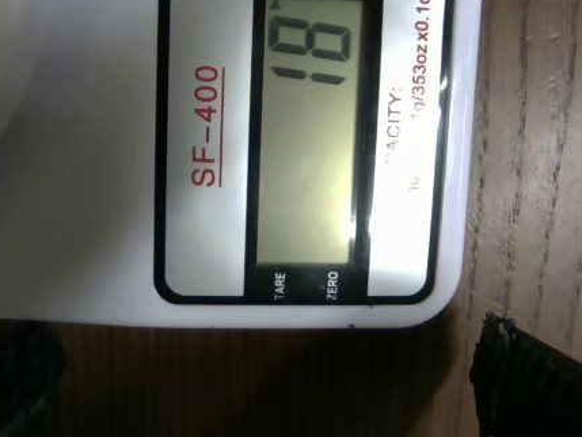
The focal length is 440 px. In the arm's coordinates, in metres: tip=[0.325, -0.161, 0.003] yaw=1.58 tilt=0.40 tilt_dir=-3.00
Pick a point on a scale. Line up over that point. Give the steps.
Scale: pixel (38, 152)
Spot straight below the gripper: (270, 330)
Offset right in the image ≈ -0.044 m
Offset up in the image ≈ 0.041 m
Image right, in the arm's axes = (cos(yaw), sin(yaw)) = (cos(1.58), sin(1.58)) = (-0.009, 1.000)
Image up, in the arm's axes = (-sin(yaw), cos(yaw)) = (-1.000, -0.009)
Move = offset right × image right + offset up × image up = -0.044 × (-0.009, 1.000) + 0.041 × (-1.000, -0.009) = (-0.041, -0.044) m
Target = tip + move = (0.325, -0.161) + (-0.041, -0.044) = (0.284, -0.205) m
Length of the move = √((-0.041)² + (-0.044)²) = 0.060 m
Already lined up (within 0.02 m)? 0.060 ≥ 0.02, so no
